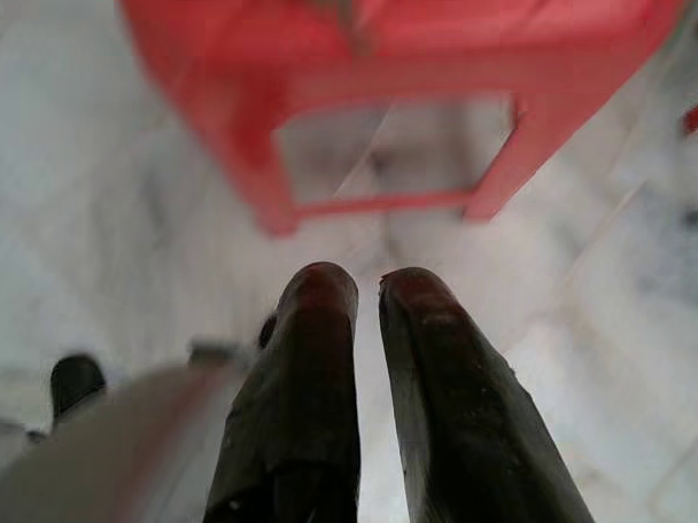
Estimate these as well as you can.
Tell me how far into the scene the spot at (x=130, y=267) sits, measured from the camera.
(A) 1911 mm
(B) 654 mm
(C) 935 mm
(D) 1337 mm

B

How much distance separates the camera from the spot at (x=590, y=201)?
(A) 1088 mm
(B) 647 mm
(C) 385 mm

B

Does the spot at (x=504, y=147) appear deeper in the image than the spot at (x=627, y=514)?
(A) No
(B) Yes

A

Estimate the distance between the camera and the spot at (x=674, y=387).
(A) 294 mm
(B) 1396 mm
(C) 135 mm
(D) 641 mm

D

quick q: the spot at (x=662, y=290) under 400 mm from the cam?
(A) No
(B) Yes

A

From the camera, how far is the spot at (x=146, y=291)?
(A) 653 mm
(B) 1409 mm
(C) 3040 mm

A

